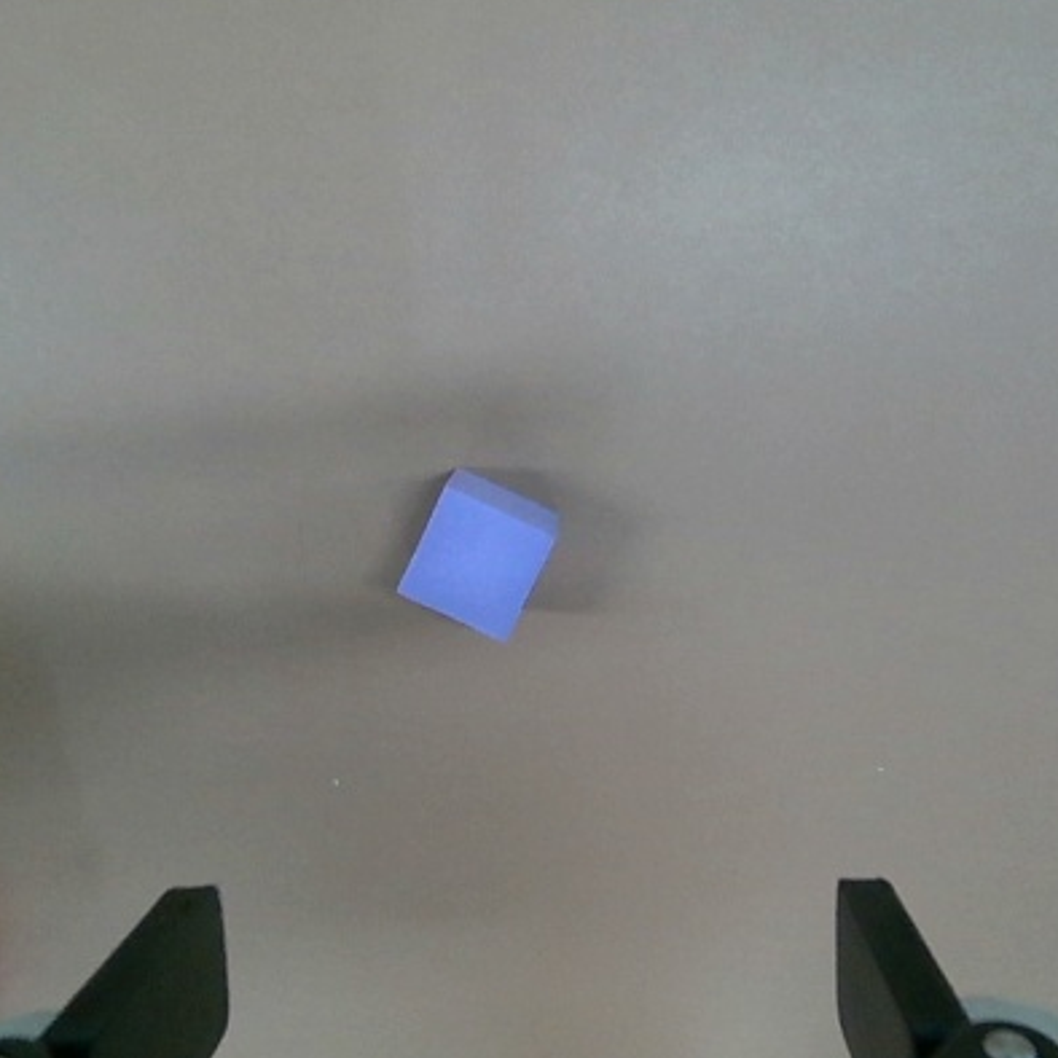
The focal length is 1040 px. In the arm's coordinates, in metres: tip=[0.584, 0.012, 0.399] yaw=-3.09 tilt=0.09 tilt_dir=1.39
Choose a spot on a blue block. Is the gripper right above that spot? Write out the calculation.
Blue block: pixel (482, 551)
Where the gripper would land: (587, 483)
Gap right in the image ≈ -0.049 m
Gap up in the image ≈ -0.023 m
Image right, in the arm's axes = (cos(yaw), sin(yaw)) = (cos(-3.09), sin(-3.09)) = (-0.999, -0.052)
Image up, in the arm's axes = (-sin(yaw), cos(yaw)) = (0.052, -0.999)
Move = gap right × image right + gap up × image up = -0.049 × (-0.999, -0.052) + (-0.023) × (0.052, -0.999) = (0.048, 0.026) m
Goal = tip + move = (0.584, 0.012) + (0.048, 0.026) = (0.632, 0.038) m
Distance to move = √(0.048² + 0.026²) = 0.055 m
Lined up (within 0.02 m)? 0.055 ≥ 0.02, so no
